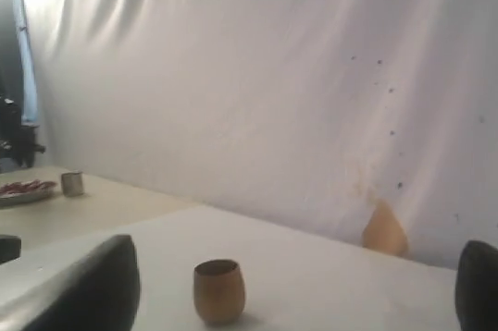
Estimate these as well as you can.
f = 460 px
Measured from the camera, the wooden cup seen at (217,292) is 66.3 centimetres away.
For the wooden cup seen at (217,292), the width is 7.5 centimetres.
